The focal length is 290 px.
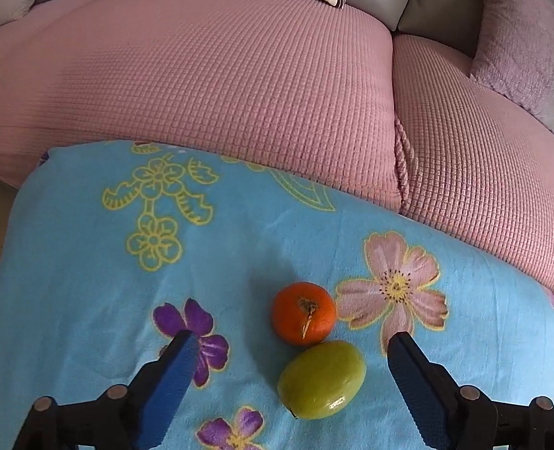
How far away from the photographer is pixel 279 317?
5.70 inches

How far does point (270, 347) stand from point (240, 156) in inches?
6.32

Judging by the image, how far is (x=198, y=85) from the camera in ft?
0.838

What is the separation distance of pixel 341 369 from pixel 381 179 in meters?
0.196

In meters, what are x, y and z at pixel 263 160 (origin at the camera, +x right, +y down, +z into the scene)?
(-0.012, -0.056, 0.246)

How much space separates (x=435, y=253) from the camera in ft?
0.637

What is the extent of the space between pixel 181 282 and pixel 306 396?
0.309 ft

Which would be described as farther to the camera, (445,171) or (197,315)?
(445,171)

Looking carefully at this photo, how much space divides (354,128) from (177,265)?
0.689 feet

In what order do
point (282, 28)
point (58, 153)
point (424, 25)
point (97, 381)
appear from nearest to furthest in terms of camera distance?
1. point (97, 381)
2. point (58, 153)
3. point (282, 28)
4. point (424, 25)

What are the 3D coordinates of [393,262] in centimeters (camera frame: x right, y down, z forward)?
(8.0, 2.5, 18.6)

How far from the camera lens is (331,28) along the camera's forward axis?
361 millimetres

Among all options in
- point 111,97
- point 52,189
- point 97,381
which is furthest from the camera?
point 111,97

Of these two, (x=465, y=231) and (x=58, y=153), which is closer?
(x=58, y=153)

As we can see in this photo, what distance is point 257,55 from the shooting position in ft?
0.941

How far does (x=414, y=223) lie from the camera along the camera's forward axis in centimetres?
21.4

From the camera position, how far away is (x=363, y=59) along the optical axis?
34.6 cm

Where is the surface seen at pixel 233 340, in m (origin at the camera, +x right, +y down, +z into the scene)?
(-0.025, 0.064, 0.151)

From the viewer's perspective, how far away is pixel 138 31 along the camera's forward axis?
29.3 cm

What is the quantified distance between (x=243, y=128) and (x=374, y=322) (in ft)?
0.629

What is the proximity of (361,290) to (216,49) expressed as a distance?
0.297m

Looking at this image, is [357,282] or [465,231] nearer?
[357,282]

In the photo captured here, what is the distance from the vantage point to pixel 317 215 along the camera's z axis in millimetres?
194
